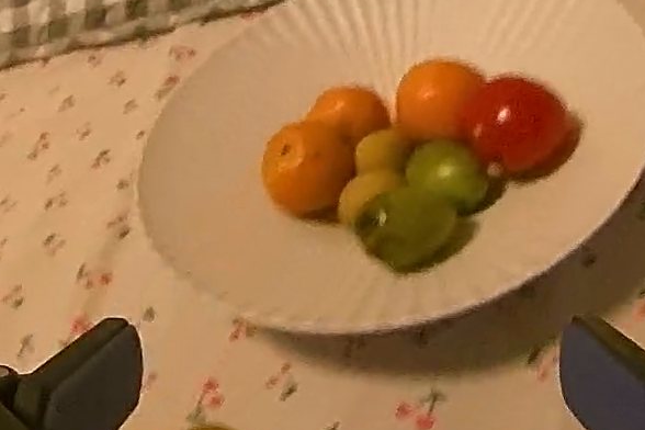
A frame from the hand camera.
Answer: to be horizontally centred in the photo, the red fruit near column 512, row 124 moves left.
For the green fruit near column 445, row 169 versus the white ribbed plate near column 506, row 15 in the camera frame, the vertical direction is down.
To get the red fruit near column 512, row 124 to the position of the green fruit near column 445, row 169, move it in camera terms 24 mm left, 17 mm down and 8 mm forward.
